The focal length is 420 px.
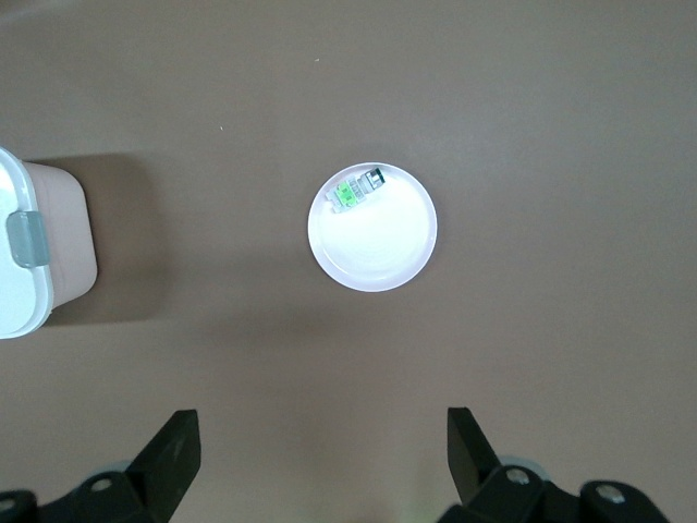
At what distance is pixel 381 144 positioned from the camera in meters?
0.603

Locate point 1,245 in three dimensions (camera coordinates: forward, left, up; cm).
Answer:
(48.9, 40.9, 2.0)

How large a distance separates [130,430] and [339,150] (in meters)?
0.571

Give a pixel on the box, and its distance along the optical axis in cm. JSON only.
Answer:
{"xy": [28, 245], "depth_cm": 48.8}

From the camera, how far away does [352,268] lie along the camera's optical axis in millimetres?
629

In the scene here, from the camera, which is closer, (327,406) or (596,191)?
(596,191)

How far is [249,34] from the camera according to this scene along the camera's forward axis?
0.587m

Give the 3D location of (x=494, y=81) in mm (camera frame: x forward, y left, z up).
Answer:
(581, -200, 252)

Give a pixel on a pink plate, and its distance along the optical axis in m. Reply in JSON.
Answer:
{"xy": [376, 245], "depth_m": 0.624}

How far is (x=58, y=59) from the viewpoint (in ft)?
1.991

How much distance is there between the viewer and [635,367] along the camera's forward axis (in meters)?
0.635

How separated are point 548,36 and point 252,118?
42.5 centimetres

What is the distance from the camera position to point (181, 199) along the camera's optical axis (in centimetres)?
63.0

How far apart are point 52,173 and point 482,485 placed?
668 mm

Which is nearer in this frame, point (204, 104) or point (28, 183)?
point (28, 183)

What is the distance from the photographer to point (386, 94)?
0.591m

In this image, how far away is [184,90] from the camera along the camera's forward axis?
60.5 cm

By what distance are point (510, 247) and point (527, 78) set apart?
9.28 inches

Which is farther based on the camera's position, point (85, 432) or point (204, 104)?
point (85, 432)
